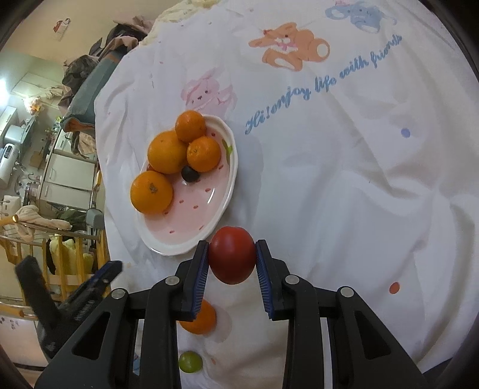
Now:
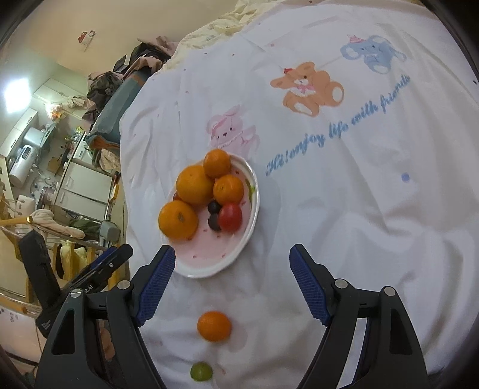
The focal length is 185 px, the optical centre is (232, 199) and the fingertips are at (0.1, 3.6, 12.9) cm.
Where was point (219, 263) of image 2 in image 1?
[196, 236]
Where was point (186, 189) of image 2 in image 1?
[158, 157]
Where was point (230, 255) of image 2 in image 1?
[208, 227]
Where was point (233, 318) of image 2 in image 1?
[216, 300]
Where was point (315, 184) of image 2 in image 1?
[302, 138]
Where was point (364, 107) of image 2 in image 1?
[353, 62]
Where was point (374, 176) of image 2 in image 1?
[369, 129]
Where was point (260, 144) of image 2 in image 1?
[237, 102]
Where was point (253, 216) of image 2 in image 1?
[231, 179]
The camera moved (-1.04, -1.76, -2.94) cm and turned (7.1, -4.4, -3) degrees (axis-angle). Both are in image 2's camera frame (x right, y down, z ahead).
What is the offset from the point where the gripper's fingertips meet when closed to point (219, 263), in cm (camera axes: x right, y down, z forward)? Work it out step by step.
In image 1: (196, 236)
Lens distortion: small
Corrected for the turn = (196, 236) rotated by (-7.1, 4.4, 3) degrees = (207, 258)
Shift in x = 207 − 219 = -12 px
Pixels from centre = 207 − 232 = -25 px
Depth = (focal length × move right − pixels from centre × move ahead) ÷ shift = (185 × (-1.04) − (-25) × (-2.94)) ÷ (-12) = (-192.4 − 73.5) ÷ (-12) = -265.9 ÷ (-12) = 22.2 cm
Right of the camera ≈ -1.7 cm
Down from the camera ≈ 8.0 cm
From the fingertips = (right, down, depth) − fingertips = (-1.7, 8.0, 22.2) − (0.1, 3.6, 12.9) = (-1.8, 4.4, 9.3) cm
Is that point where the fingertips would close? no
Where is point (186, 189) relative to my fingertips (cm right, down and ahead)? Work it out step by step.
In image 1: (158, 157)
Lens distortion: too large to triangulate
Depth ≈ 27.4 cm
Right of the camera = (x − centre x) × depth ÷ focal length = (186 − 232) × 27.4 ÷ 185 = -6.8 cm
Down from the camera = (y − centre y) × depth ÷ focal length = (189 − 199) × 27.4 ÷ 185 = -1.5 cm
From the fingertips = (right, down, depth) − fingertips = (-6.8, -1.5, 27.4) − (0.1, 3.6, 12.9) = (-6.9, -5.1, 14.5) cm
Is that point where the fingertips would close? no
